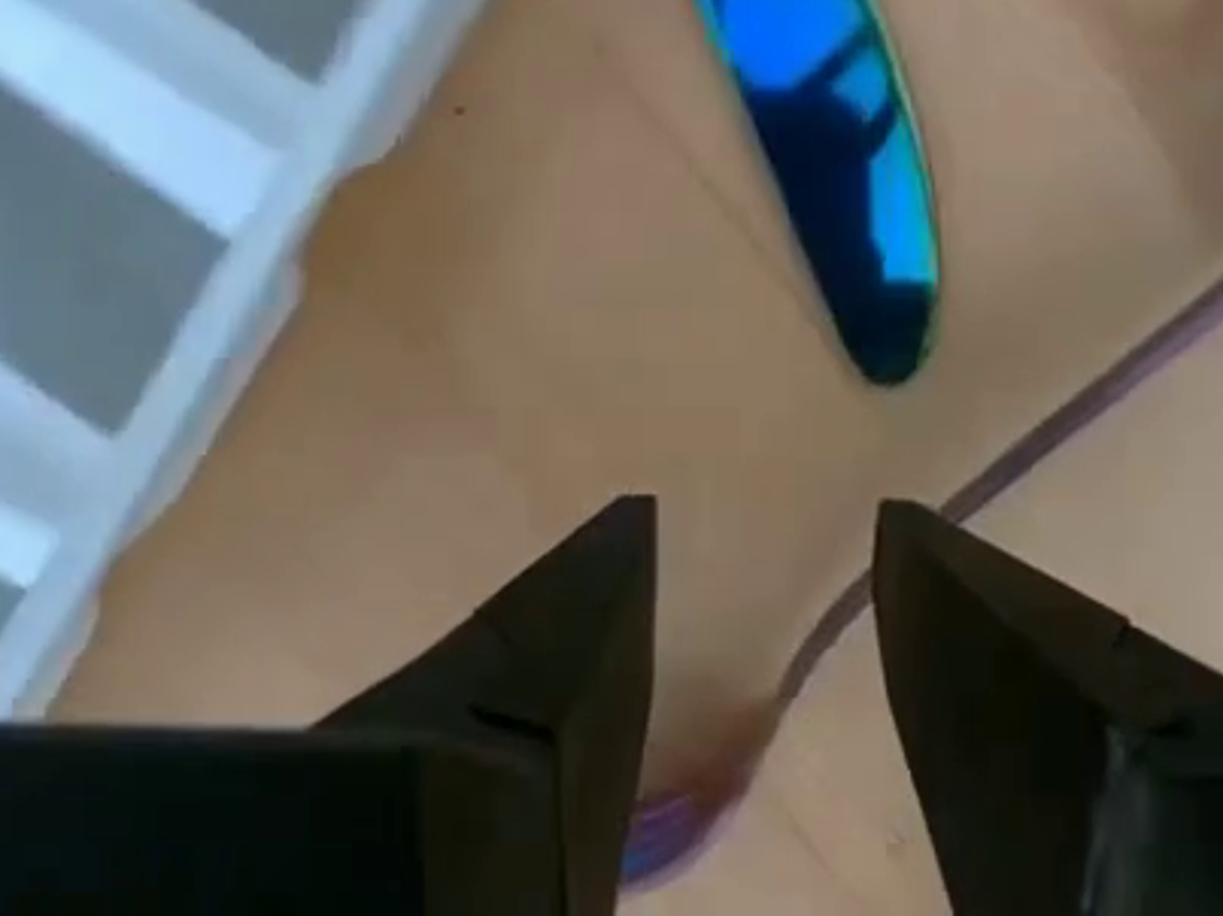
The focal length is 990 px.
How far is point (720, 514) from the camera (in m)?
0.143
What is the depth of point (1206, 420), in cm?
13.7
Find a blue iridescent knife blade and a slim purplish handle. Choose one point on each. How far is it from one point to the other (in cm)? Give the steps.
Blue iridescent knife blade: pixel (808, 83), depth ~ 13.1 cm
Slim purplish handle: pixel (1221, 310), depth ~ 13.5 cm
Difference across the image ~ 6.5 cm
Depth difference = 13.5 - 13.1 = 0.4 cm
Straight-line distance = sqrt(difference across the image**2 + depth difference**2) = sqrt(6.5**2 + 0.4**2) = 6.5 cm
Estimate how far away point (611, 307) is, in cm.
14.0
